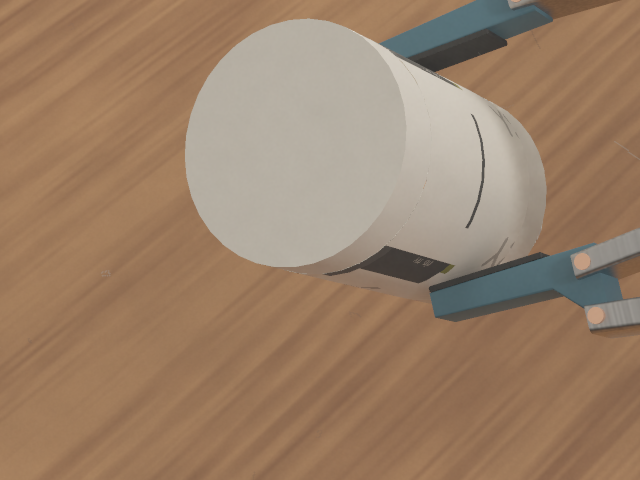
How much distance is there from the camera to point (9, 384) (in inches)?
26.33

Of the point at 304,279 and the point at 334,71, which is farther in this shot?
the point at 304,279

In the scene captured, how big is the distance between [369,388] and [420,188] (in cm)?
23.2

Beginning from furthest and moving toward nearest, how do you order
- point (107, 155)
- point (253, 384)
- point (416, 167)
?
point (107, 155), point (253, 384), point (416, 167)

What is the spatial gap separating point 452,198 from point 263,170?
2.00 inches

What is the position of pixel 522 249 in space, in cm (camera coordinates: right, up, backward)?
(5.9, -0.3, -51.8)

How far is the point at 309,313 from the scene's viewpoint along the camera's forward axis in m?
0.690

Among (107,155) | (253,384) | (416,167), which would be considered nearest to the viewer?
(416,167)

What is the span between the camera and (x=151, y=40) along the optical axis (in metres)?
0.776

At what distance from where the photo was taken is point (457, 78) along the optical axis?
76.5 centimetres

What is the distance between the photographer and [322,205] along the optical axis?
17.56 inches

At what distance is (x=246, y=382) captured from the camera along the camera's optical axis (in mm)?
671

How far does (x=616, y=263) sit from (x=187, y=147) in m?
0.117

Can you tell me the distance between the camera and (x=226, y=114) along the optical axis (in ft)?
1.518

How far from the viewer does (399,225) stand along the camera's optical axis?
0.450 meters

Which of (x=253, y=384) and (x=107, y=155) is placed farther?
(x=107, y=155)

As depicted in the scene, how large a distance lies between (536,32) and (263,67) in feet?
1.130

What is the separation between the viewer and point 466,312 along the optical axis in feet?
1.627

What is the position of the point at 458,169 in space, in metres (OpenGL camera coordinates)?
(0.036, 0.018, -0.466)

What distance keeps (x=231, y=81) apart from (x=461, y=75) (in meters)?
0.316

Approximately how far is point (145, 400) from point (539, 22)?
0.239 m

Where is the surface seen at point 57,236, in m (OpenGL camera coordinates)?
(-0.105, 0.001, -0.711)

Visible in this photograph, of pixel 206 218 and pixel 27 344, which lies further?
pixel 27 344
